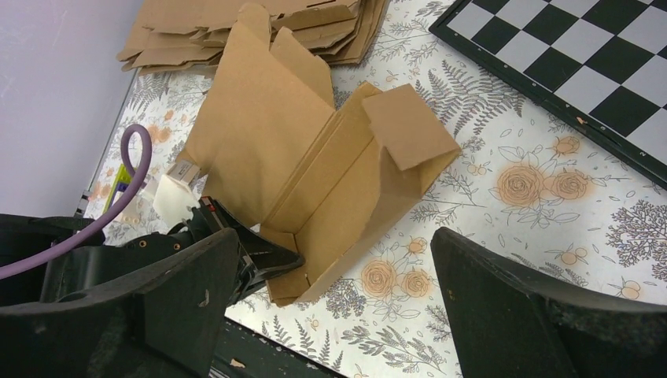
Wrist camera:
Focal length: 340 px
<question>Could you estimate how far the carton seen at x=320, y=171 is from the fingertips of the gripper? In inches, please. Reply in plain English.</question>
<answer>About 9.2 in straight-line.</answer>
<question>Distance the end effector must still advance to draw even with the floral-patterned table cover seen at x=536, y=193? In inches, please. Reply in plain English.</question>
<answer>5.0 in along the approach axis.</answer>
<question>How much left-right adjustment before the fingers are lined up with the floral-patterned table cover seen at x=536, y=193? In inches, please. Reply in plain English.</question>
<answer>I'd say 7.5 in to the right.</answer>
